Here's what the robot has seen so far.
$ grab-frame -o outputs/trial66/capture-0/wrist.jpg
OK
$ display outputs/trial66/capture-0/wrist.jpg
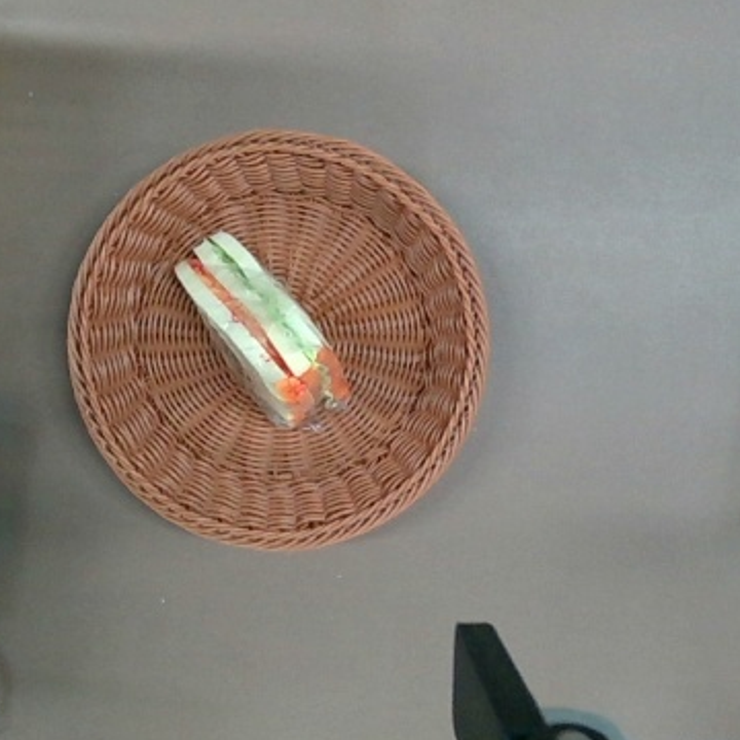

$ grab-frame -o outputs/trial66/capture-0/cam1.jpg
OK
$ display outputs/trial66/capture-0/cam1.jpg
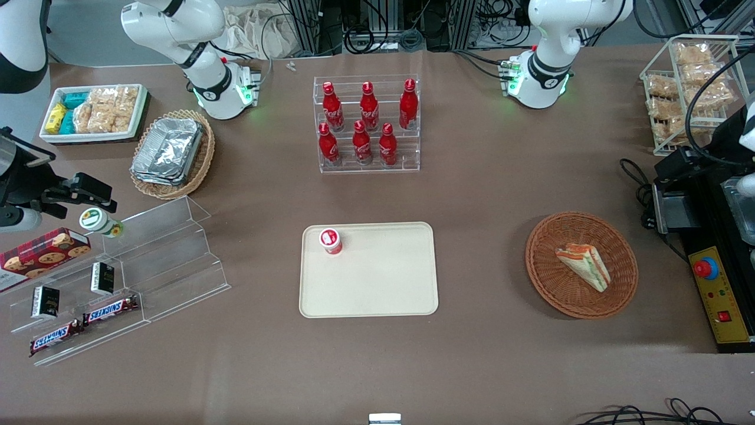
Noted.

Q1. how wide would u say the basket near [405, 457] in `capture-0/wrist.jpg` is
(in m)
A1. 0.292

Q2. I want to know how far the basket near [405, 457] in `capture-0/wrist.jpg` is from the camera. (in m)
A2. 0.583

